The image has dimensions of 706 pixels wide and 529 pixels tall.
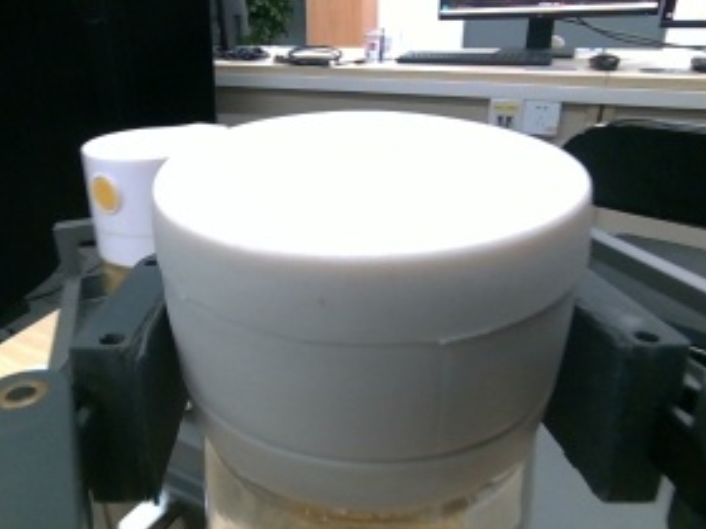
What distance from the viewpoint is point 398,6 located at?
3.665 m

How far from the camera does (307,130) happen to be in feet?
0.317

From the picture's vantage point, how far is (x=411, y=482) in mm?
72

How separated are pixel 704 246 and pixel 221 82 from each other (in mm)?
1406

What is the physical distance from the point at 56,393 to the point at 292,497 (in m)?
0.034

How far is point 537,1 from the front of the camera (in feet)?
5.468

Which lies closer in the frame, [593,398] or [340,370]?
[340,370]

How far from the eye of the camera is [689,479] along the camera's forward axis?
75 mm

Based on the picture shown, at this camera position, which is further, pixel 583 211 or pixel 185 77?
pixel 185 77

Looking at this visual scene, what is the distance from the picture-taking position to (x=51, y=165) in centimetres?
145.0

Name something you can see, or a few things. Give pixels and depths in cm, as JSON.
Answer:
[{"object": "white cap", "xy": [375, 289], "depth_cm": 5.9}]

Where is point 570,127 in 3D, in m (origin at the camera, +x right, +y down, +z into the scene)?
(0.555, -0.353, 1.466)

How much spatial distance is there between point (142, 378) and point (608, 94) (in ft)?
5.050

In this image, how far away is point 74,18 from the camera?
1.425 m

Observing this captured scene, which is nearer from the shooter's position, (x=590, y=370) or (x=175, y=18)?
(x=590, y=370)

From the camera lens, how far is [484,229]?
0.063m

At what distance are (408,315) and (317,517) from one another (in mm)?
34

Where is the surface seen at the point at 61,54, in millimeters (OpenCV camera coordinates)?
(-793, -573, 1418)
